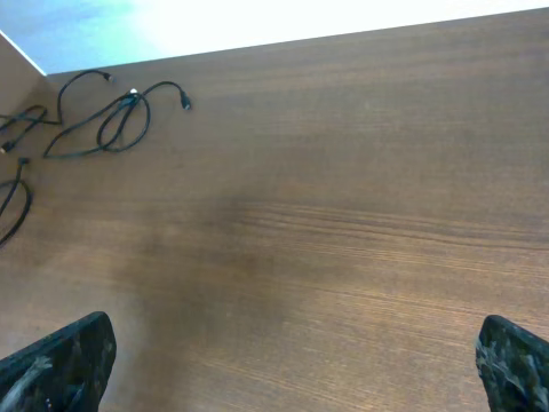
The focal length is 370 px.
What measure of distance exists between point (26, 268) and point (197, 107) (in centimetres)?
38.6

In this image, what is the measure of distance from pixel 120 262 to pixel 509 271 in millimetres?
485

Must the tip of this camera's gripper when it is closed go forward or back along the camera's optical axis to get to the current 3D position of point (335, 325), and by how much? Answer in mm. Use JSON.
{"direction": "forward", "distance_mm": 285}

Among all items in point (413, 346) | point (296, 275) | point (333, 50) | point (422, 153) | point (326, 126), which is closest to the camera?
point (413, 346)

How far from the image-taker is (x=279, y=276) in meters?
0.435

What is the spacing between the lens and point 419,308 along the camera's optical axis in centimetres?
36.0

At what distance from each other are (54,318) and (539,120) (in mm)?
681

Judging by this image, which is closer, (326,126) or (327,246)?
(327,246)

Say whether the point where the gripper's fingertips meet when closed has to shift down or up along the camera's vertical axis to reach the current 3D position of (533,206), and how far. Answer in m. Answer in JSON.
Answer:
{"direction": "up", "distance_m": 0.034}

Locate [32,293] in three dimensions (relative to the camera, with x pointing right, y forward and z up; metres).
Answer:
(-0.355, 0.565, -0.129)

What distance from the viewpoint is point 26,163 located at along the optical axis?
2.611ft

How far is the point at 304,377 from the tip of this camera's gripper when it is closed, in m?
0.300

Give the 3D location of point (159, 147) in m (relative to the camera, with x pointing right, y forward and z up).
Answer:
(-0.202, 0.668, 0.104)

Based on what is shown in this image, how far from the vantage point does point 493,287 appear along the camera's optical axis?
345 millimetres

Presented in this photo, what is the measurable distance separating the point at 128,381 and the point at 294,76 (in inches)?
20.57

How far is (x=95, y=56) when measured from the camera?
0.925m

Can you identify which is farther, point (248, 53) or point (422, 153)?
point (248, 53)

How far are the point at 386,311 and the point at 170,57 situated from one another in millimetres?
738

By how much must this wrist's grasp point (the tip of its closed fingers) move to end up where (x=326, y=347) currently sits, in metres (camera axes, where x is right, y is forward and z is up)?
(0.047, 0.276, -0.108)

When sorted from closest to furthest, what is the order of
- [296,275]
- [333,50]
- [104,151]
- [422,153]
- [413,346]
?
[413,346], [296,275], [422,153], [333,50], [104,151]

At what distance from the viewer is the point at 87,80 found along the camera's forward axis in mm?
930

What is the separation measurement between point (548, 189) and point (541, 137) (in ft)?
0.248

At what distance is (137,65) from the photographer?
884 millimetres

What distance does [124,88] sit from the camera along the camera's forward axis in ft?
2.760

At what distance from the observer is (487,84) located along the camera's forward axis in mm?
492

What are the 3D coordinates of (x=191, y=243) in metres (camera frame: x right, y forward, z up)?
(-0.112, 0.512, -0.050)

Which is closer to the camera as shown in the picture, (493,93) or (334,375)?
(334,375)
